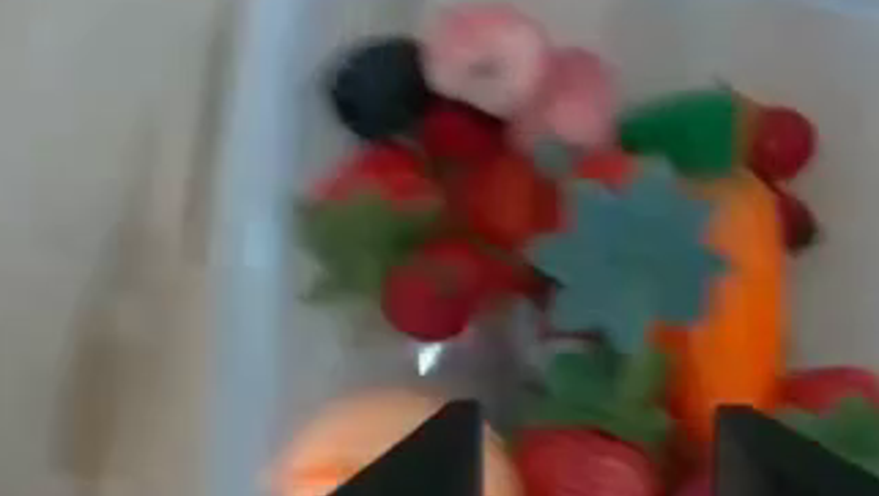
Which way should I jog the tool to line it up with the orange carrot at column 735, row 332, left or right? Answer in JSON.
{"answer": "right"}

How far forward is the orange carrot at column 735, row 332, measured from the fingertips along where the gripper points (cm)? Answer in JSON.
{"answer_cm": 10.4}

